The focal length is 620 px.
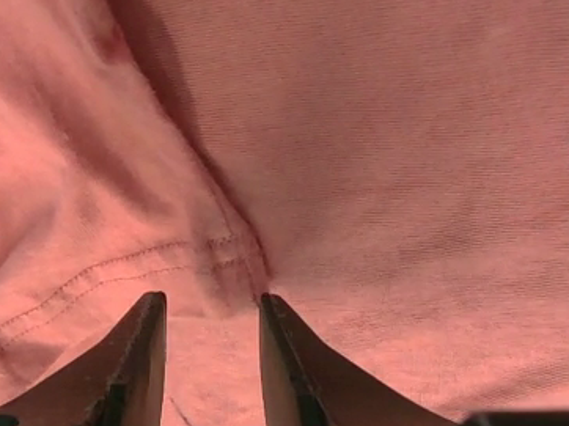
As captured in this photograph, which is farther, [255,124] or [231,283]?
[231,283]

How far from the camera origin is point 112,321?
17.8 cm

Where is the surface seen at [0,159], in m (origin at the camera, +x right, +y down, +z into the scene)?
(-0.074, -0.014, 0.155)

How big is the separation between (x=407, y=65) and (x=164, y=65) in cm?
5.1

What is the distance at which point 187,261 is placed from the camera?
158mm

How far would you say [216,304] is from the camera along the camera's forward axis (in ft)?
0.54

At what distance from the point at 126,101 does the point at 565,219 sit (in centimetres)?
9.3

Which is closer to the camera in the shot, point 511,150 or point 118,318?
point 511,150

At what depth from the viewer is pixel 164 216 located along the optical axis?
0.499 feet

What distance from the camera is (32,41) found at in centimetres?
13.3

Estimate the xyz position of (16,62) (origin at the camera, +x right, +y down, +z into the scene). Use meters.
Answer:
(-0.062, -0.035, 0.137)

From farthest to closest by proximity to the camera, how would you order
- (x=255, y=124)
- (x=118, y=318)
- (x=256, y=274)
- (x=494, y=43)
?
(x=118, y=318) > (x=256, y=274) > (x=255, y=124) > (x=494, y=43)

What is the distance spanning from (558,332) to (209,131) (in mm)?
88

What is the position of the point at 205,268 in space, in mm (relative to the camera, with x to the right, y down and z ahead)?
(-21, 14, 157)

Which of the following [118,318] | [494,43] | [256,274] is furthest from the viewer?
[118,318]

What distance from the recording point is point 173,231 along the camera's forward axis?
0.505ft

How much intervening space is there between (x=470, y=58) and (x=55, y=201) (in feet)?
0.34

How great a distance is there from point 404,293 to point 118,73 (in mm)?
82

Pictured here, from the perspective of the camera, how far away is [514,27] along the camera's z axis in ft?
0.35

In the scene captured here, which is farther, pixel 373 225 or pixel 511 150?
pixel 373 225

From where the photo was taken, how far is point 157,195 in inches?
5.87

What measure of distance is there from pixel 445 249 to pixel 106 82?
82mm

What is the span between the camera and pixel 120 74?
0.421 ft
